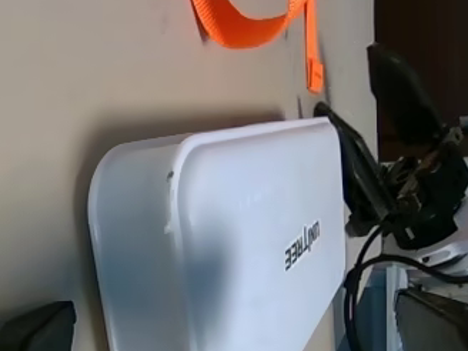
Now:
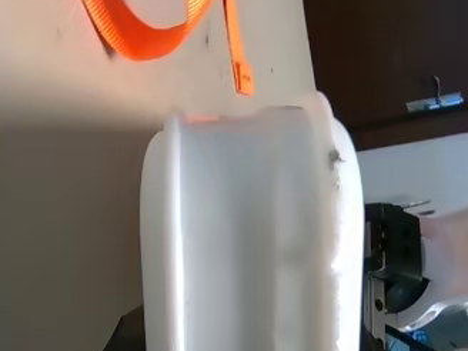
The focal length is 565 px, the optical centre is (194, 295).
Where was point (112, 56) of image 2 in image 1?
[206, 41]
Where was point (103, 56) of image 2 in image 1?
[199, 41]
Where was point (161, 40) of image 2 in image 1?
[254, 30]
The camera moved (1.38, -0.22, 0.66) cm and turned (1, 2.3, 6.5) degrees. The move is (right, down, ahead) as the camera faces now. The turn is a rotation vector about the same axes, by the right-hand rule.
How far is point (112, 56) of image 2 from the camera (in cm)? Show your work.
In image 1: (206, 41)
Lens distortion: small
With the camera's turn undone = (206, 41) rotated by (-1, -2.3, -6.5) degrees = (155, 54)
Parallax in x = 155 - 112 = 43 px
Pixels from centre = 155 - 194 = -39 px
Depth = (focal length * move right - pixels from centre * move ahead) / parallax = (565 * 1.38 - (-39) * 0.66) / 43 = (779.7 - (-25.74)) / 43 = 805.44 / 43 = 18.7 cm
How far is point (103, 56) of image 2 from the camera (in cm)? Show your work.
In image 1: (199, 41)
Lens distortion: small
With the camera's turn undone = (199, 41) rotated by (-1, -2.3, -6.5) degrees = (148, 55)
Parallax in x = 148 - 103 = 45 px
Pixels from centre = 148 - 194 = -46 px
Depth = (focal length * move right - pixels from centre * move ahead) / parallax = (565 * 1.38 - (-46) * 0.66) / 45 = (779.7 - (-30.36)) / 45 = 810.06 / 45 = 18.0 cm
